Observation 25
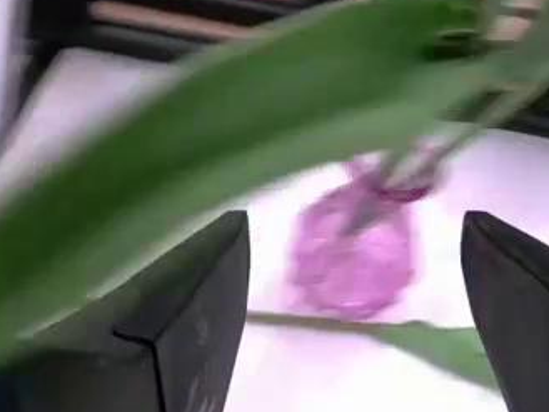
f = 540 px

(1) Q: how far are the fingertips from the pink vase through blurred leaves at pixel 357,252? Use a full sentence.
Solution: From the end effector fingertips to the pink vase through blurred leaves at pixel 357,252 it is 0.136 m.
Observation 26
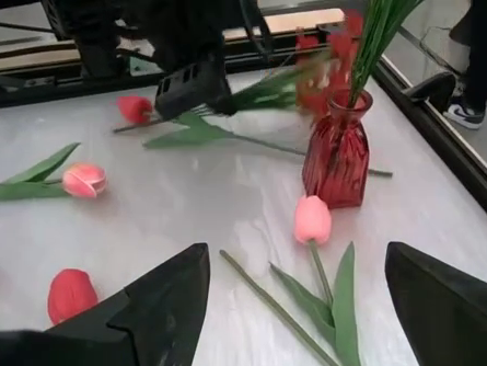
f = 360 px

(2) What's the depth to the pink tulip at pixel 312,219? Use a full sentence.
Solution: The pink tulip at pixel 312,219 sits 0.310 m from the camera.
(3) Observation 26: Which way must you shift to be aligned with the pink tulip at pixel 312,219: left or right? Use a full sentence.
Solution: To reach the pink tulip at pixel 312,219, the hand has to go right.
